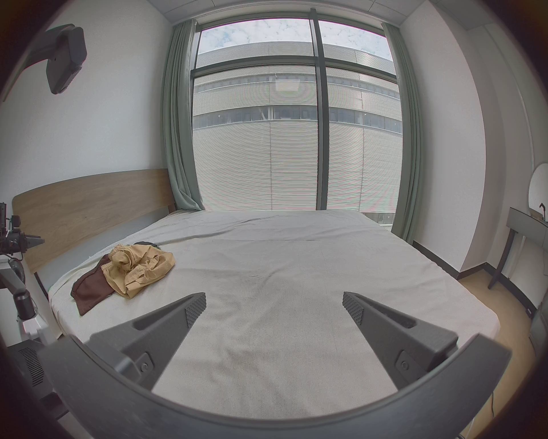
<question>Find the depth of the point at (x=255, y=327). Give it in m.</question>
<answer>Maybe 0.32 m.</answer>
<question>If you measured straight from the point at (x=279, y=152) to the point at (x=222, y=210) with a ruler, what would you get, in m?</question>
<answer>0.83 m</answer>
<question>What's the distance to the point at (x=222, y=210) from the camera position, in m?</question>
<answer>Somewhere near 1.48 m.</answer>
